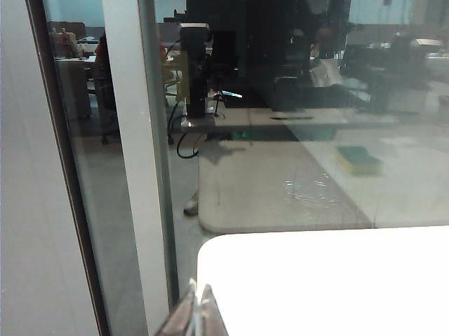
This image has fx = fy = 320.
* **the pale frame bar seen at (134, 161) left or right of hand:** left
* **distance from fingertips to the sponge seen at (358, 159):** 0.419 m
* **the pale frame bar seen at (134, 161) along-axis distance ahead of gripper:** 0.247 m
